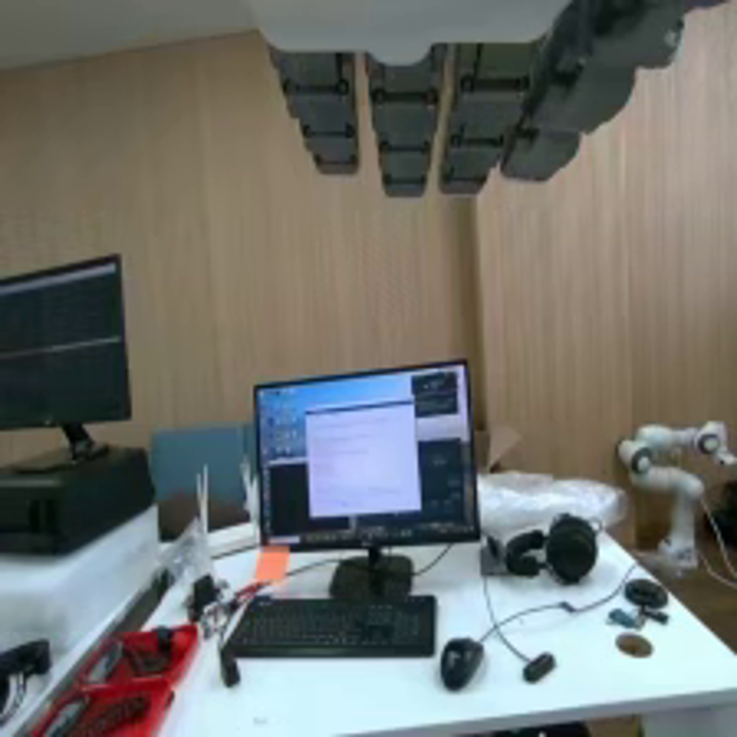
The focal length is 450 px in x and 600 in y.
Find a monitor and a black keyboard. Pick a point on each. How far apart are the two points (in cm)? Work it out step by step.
Monitor: at (373, 462), depth ~ 109.4 cm
Black keyboard: at (271, 626), depth ~ 97.8 cm
Offset in the image plane ~ 33.6 cm
Depth offset = 109.4 - 97.8 = 11.6 cm
Distance = sqrt(offset in the image plane**2 + depth offset**2) = sqrt(33.6**2 + 11.6**2) = 35.5 cm
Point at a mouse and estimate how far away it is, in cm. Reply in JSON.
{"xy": [462, 659], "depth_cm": 79.4}
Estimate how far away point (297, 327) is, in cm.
269.9
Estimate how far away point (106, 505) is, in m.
1.160
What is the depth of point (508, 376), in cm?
253.1
